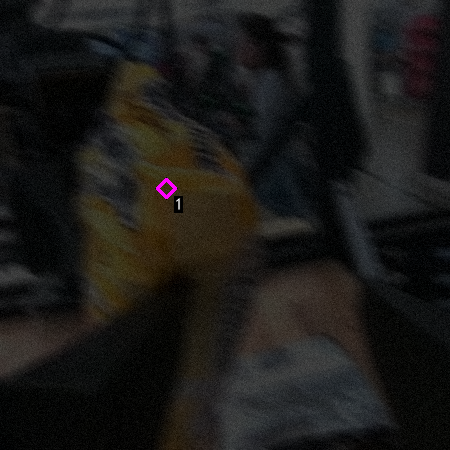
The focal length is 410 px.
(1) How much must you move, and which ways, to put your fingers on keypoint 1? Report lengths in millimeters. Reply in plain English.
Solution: I'd say 29 millimeters left, 30 millimeters up and 1 millimeter forward.
